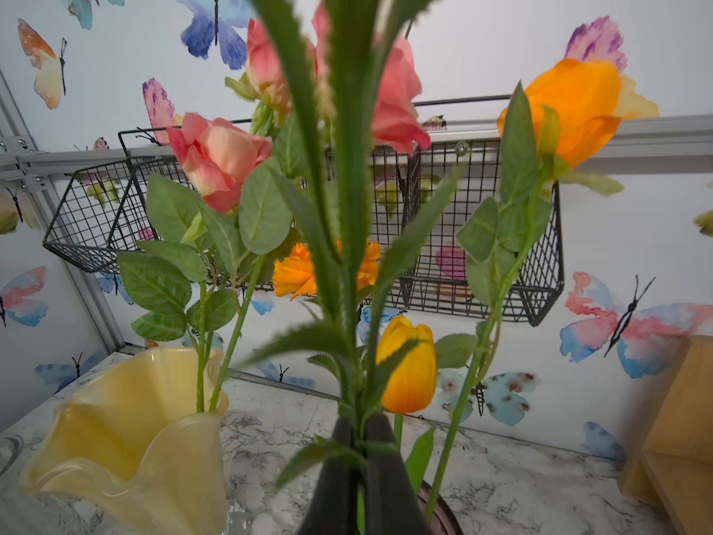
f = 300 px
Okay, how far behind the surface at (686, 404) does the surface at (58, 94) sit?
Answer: 17.4cm
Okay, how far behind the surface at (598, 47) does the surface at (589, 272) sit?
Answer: 7.1cm
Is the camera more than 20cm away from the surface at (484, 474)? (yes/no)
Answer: yes
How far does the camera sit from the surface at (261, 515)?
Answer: 38.1cm
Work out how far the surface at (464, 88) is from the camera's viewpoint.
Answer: 33.2cm
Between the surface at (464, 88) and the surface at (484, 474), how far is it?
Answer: 45.8cm
